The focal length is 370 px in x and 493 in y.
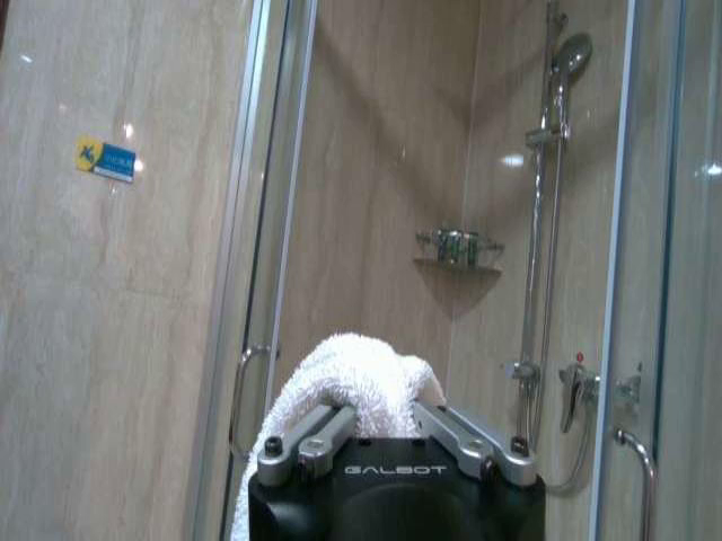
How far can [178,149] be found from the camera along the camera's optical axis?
39.51 inches

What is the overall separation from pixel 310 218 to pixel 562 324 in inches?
30.96

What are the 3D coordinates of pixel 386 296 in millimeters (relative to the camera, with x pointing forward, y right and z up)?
(1310, 67, -54)

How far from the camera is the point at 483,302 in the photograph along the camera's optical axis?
1.32 meters

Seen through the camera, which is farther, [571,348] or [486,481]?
[571,348]

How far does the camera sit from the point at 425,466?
128 mm

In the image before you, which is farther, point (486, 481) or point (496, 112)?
point (496, 112)

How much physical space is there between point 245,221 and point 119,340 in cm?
39.4

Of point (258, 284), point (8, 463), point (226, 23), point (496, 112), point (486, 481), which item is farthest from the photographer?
point (496, 112)

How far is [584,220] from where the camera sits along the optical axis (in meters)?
1.03

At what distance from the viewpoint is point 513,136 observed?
129.0cm

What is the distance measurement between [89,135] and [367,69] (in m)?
0.83

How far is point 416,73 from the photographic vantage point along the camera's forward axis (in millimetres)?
1358

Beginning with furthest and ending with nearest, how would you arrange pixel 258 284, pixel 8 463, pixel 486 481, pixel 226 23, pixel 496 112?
pixel 496 112, pixel 226 23, pixel 8 463, pixel 258 284, pixel 486 481

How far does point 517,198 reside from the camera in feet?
4.07

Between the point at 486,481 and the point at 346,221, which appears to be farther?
the point at 346,221

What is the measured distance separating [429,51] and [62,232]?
123.2 centimetres

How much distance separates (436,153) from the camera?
1404 mm

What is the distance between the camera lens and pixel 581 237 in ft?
3.39

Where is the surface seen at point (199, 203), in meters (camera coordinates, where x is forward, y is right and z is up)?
(1.026, -0.474, 0.155)

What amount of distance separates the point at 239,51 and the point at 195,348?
2.168 feet

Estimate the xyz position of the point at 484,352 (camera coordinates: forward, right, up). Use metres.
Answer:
(1.281, 0.407, -0.197)

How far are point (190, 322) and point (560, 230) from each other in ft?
3.55
